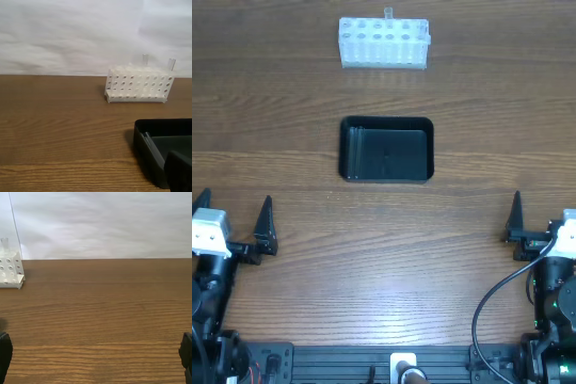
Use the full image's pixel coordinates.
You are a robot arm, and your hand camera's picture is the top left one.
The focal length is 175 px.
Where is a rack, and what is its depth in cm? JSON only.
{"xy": [139, 85], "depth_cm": 47.6}
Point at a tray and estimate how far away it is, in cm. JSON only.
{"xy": [179, 126], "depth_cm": 37.2}
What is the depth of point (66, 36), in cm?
56.6
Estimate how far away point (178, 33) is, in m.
0.607
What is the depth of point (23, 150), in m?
0.318
